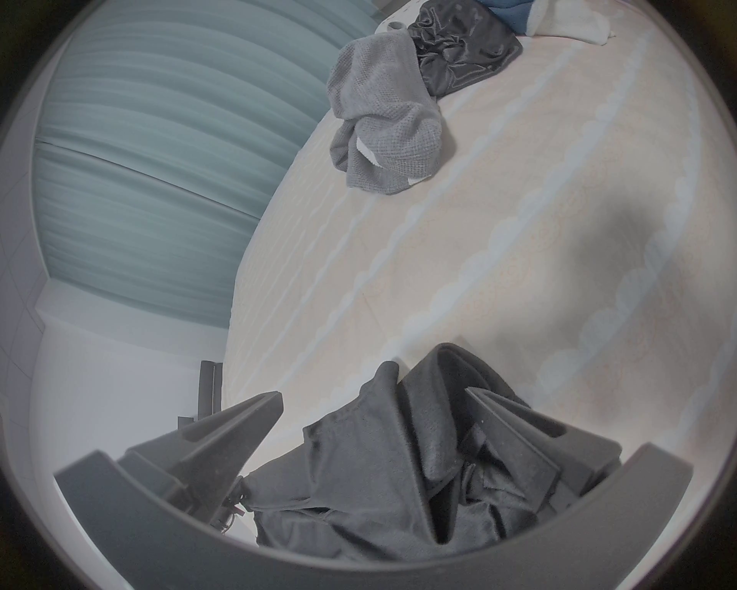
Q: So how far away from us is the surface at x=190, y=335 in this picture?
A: 179.9 cm from the camera.
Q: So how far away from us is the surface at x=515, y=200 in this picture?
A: 10.5 cm from the camera.
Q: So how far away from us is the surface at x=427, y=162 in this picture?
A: 14.9 cm from the camera.
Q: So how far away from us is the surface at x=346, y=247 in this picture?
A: 23.7 cm from the camera.
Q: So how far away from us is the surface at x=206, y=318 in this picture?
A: 189.4 cm from the camera.
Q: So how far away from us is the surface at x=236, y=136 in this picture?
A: 84.5 cm from the camera.
